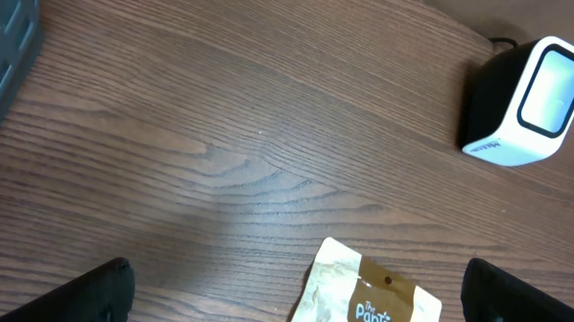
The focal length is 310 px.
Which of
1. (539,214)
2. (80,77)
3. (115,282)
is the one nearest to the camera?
(115,282)

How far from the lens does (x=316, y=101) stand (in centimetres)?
31.3

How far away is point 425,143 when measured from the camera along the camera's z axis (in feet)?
1.151

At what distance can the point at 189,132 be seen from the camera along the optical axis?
27.0cm

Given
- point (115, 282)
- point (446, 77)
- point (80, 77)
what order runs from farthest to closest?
point (446, 77) > point (80, 77) > point (115, 282)

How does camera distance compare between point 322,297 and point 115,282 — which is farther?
point 322,297

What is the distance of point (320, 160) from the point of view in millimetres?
306

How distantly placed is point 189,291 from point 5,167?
0.531ft

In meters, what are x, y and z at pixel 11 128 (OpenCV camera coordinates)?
(-0.200, -0.023, 0.229)

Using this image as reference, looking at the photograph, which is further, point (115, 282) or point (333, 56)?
point (333, 56)

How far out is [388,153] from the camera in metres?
0.333

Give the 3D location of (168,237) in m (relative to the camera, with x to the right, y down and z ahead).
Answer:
(-0.096, 0.062, 0.254)

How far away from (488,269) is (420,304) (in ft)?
0.896

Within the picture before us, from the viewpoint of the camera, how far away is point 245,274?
0.270 metres

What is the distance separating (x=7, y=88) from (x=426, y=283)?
0.395 m

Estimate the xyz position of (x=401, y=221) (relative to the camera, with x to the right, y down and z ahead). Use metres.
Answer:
(0.122, 0.065, 0.329)

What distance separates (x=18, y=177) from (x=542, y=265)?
0.564m

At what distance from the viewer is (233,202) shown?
0.901ft

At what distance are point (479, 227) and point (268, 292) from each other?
0.866 ft

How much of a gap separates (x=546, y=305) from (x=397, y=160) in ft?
0.941

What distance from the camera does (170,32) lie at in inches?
10.82

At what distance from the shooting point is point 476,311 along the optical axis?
8.3cm

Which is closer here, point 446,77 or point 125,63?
point 125,63
